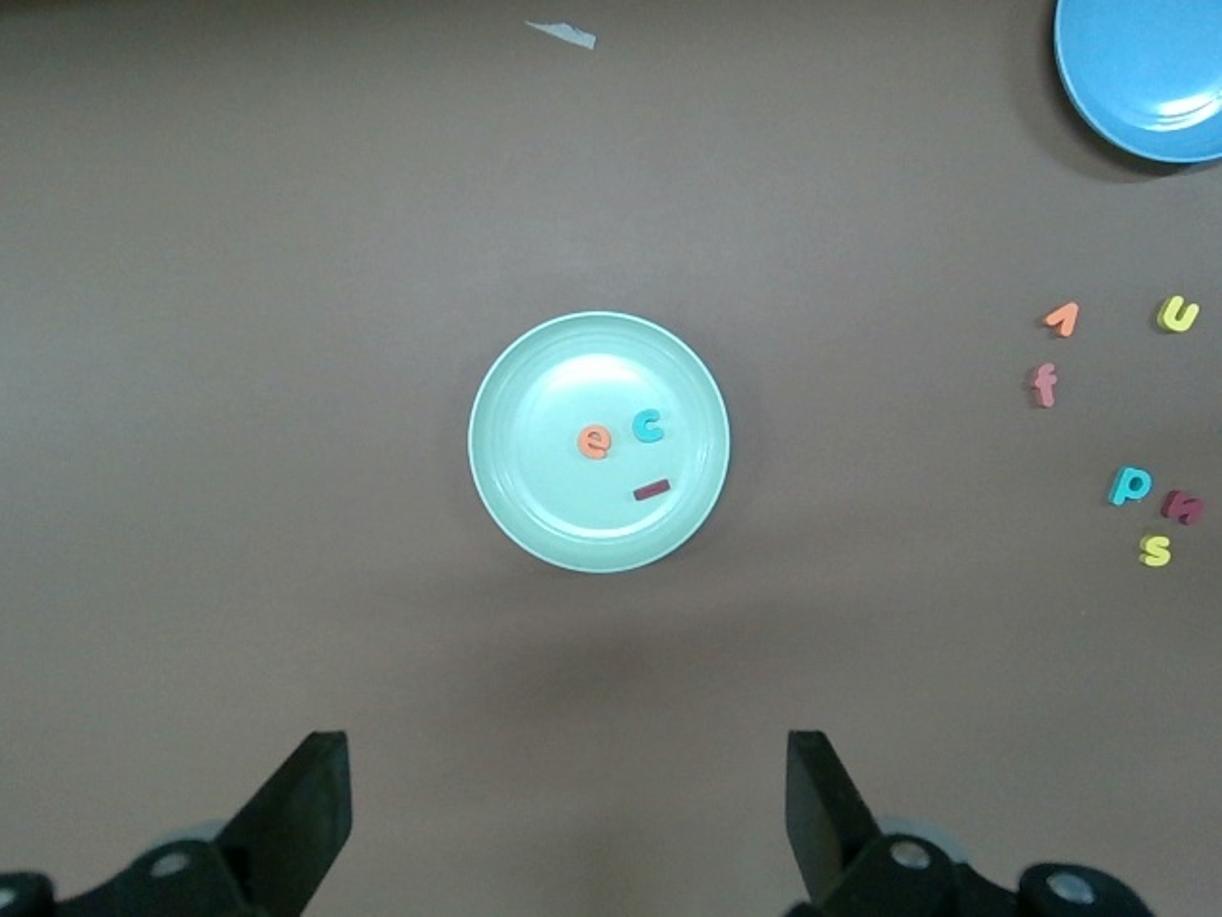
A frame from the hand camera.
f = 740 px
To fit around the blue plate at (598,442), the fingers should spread 196 mm.
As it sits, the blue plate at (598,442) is 19 mm tall.
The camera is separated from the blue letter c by 574 mm.
